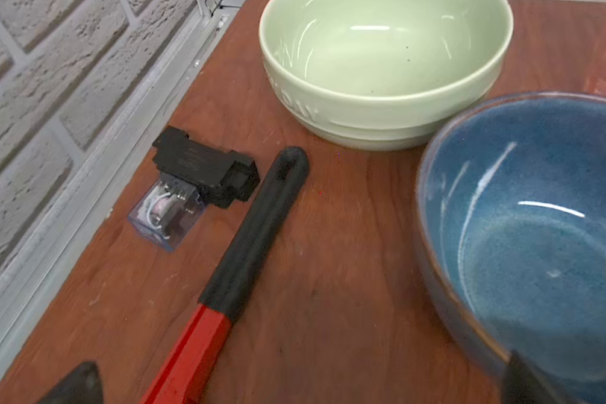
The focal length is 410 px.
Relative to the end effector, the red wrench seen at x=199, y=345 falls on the left.
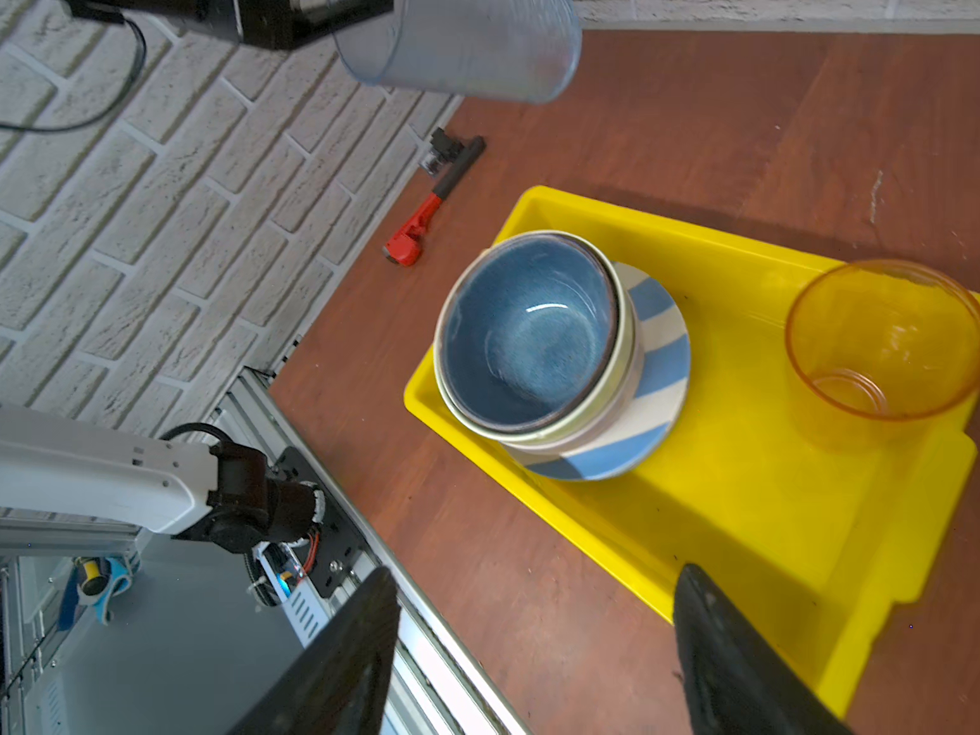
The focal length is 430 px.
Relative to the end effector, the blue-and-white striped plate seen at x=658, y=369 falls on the right.
